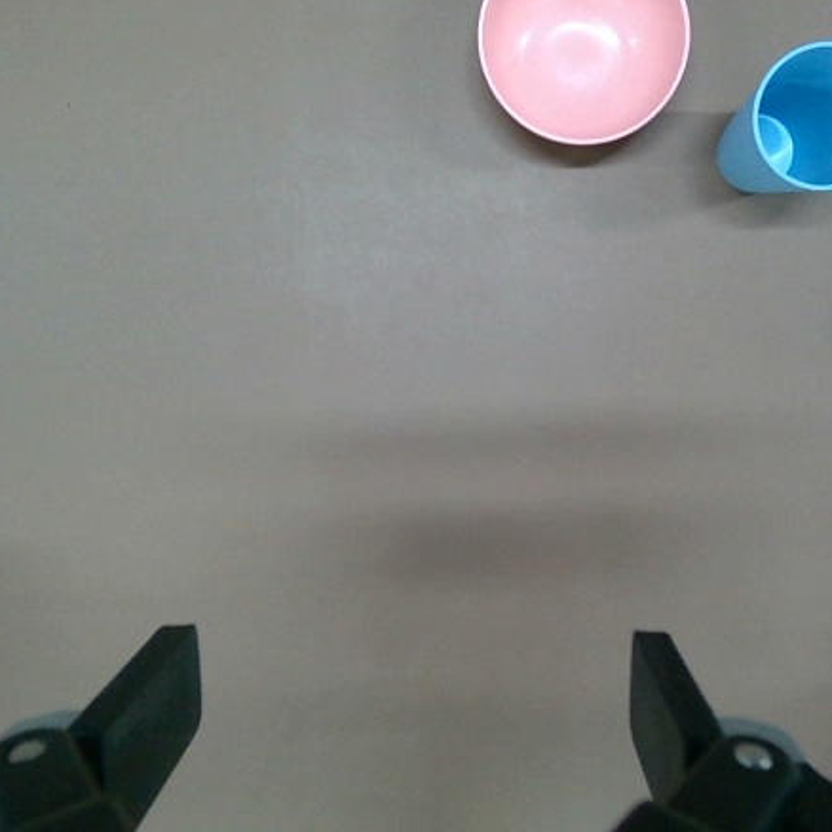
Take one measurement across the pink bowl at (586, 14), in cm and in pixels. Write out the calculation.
Physical size ≈ 13.4 cm
Opposite edges: (479, 34), (688, 34)
Size in pixels = 688 − 479 = 209 px
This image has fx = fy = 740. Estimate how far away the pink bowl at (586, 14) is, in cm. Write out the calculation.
Depth = focal length × physical size ÷ size in pixels = 740 × 13.4 ÷ 209 = 47.4 cm
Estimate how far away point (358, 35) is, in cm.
51.6
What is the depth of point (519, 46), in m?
0.50
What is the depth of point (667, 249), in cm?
53.1
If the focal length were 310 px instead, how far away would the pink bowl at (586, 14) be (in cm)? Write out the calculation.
Depth = focal length × physical size ÷ size in pixels = 310 × 13.4 ÷ 209 = 19.9 cm
